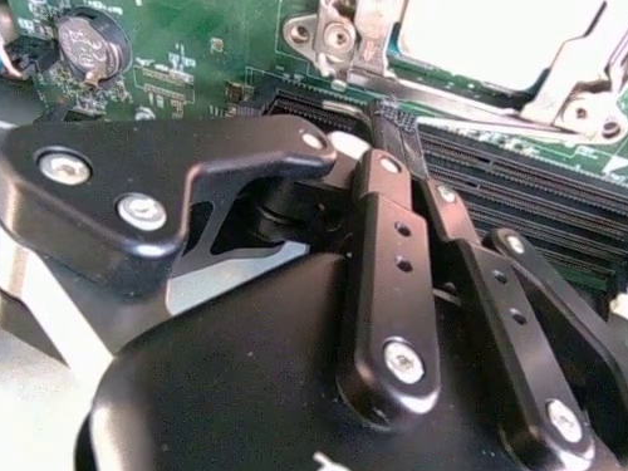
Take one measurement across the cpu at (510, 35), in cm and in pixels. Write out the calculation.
Physical size ≈ 4.3 cm
Endpoints: (398, 35), (575, 35)
Apparent size = 575 − 398 = 177 px
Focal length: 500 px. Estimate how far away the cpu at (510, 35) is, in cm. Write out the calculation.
Distance = focal length × physical size / apparent size = 500 × 4.3 / 177 = 12.1 cm
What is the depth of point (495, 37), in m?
0.124
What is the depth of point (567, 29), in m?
0.120
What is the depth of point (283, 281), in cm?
7.5
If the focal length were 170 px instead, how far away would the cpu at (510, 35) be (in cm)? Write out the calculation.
Distance = focal length × physical size / apparent size = 170 × 4.3 / 177 = 4.1 cm
